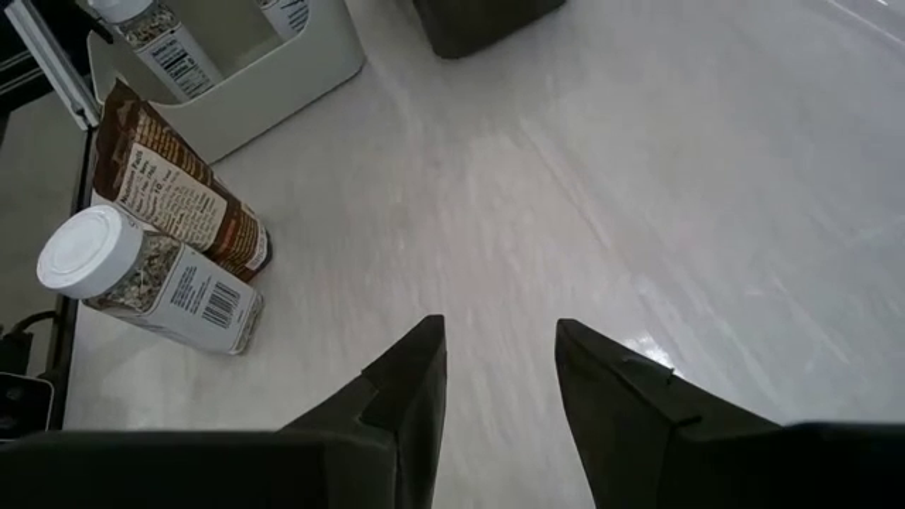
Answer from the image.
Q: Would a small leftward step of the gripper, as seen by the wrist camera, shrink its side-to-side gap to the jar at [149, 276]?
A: Yes
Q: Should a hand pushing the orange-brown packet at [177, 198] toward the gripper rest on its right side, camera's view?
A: No
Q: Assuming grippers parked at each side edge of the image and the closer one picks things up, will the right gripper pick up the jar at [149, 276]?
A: No
